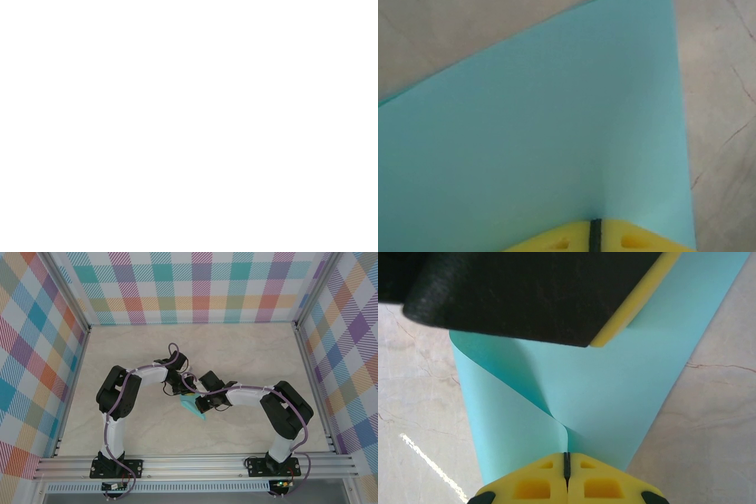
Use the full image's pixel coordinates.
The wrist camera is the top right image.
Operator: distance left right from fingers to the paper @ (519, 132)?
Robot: Approximately 0.5in left.
